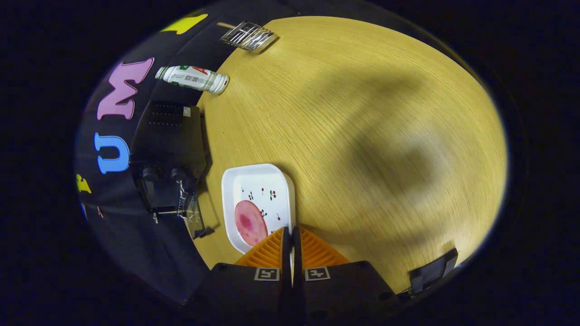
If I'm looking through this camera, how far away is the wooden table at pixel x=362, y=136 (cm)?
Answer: 12.9 centimetres
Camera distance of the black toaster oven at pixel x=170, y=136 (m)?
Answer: 0.230 metres
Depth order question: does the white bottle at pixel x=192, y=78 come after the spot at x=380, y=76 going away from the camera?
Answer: yes
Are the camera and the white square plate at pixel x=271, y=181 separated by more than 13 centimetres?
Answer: yes
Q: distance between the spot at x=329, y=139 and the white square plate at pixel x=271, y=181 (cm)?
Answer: 9.0 centimetres
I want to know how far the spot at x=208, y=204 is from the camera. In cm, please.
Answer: 33.3 centimetres
